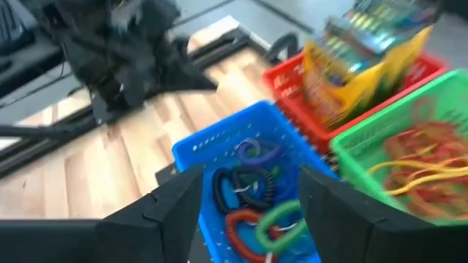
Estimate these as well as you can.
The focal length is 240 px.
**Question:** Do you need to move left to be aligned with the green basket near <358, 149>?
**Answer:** No.

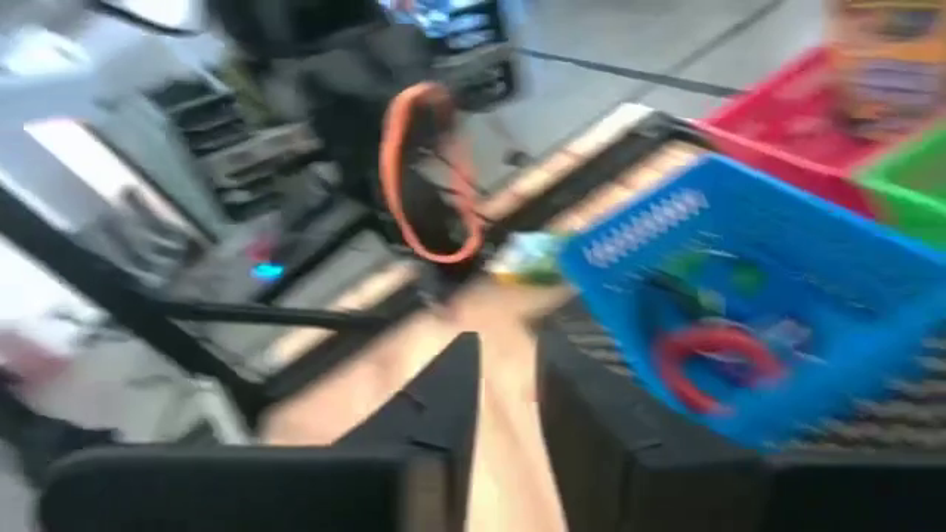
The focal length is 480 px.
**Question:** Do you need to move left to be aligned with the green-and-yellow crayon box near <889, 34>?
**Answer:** No.

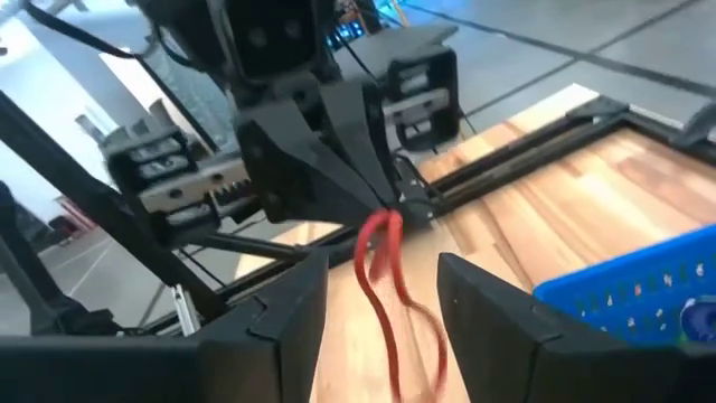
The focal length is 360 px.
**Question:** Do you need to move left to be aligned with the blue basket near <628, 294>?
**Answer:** No.

